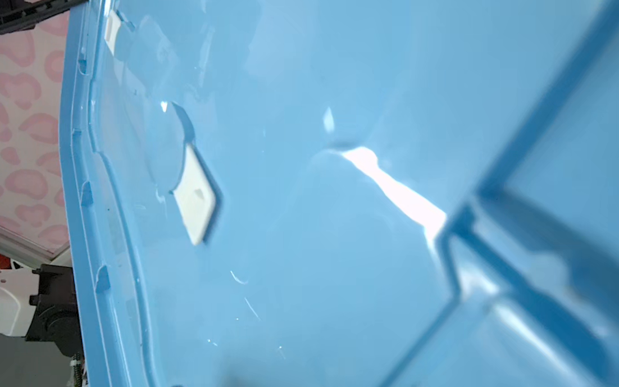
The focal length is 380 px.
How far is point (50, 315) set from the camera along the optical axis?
1.437ft

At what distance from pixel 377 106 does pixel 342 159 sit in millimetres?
11

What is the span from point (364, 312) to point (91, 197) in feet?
0.728

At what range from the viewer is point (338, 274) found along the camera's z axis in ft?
0.233

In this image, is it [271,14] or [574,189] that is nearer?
[574,189]

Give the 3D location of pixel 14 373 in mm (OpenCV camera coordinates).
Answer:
(-533, 304, 642)

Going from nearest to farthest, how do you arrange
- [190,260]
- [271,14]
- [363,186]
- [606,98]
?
[606,98]
[363,186]
[271,14]
[190,260]

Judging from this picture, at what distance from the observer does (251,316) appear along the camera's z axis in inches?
3.61

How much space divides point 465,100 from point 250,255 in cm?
6.0

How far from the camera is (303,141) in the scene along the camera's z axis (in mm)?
81

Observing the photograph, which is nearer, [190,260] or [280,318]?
[280,318]

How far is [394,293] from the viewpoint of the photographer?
62 millimetres

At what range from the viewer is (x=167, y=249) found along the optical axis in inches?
5.24

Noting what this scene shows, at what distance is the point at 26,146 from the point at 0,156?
2.01 inches

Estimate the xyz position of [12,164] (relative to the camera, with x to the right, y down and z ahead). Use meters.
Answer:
(-0.561, -0.050, 0.668)

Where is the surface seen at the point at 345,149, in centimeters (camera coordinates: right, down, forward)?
(0.6, -0.8, 7.2)

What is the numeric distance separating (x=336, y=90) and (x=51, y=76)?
2.312ft

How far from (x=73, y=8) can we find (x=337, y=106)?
0.288 m

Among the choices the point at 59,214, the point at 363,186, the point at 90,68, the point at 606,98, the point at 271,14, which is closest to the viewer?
the point at 606,98

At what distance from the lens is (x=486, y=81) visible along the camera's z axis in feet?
0.169

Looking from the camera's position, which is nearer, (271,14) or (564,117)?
(564,117)

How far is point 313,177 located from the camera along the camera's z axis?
0.078 meters

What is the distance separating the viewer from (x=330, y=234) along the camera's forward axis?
73mm
